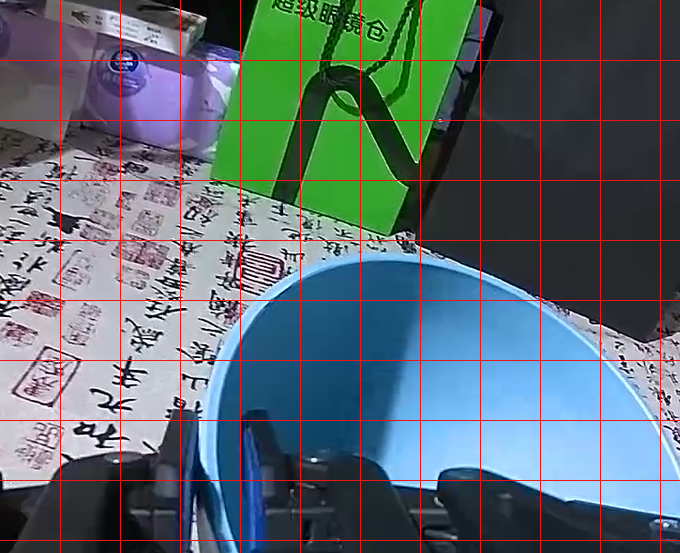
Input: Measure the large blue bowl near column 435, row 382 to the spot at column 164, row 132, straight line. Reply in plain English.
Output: Measured in 3D, the distance from the large blue bowl near column 435, row 382 to the spot at column 164, row 132 is 45.7 centimetres.
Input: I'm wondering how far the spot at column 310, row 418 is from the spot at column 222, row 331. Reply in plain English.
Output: The real-world distance between the spot at column 222, row 331 and the spot at column 310, row 418 is approximately 22.0 centimetres.
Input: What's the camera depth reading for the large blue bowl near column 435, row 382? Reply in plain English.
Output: The large blue bowl near column 435, row 382 has a depth from the camera of 23.0 centimetres.
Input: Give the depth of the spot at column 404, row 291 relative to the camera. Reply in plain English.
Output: Seen from the camera, the spot at column 404, row 291 lies at a depth of 21.5 centimetres.
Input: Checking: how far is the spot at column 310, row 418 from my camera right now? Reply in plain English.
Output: The spot at column 310, row 418 is at a depth of 21.1 centimetres.
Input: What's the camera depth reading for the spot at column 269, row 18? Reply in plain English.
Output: The range from the camera to the spot at column 269, row 18 is 53.9 centimetres.
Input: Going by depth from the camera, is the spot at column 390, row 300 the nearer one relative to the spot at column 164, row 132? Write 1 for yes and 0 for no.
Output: 1
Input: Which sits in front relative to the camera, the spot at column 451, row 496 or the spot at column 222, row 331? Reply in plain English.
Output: Depth-wise, of the spot at column 451, row 496 and the spot at column 222, row 331, the nearer is the spot at column 451, row 496.
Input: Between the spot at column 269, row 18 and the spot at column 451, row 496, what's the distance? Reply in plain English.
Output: Between the spot at column 269, row 18 and the spot at column 451, row 496, the distance is 51.0 centimetres.
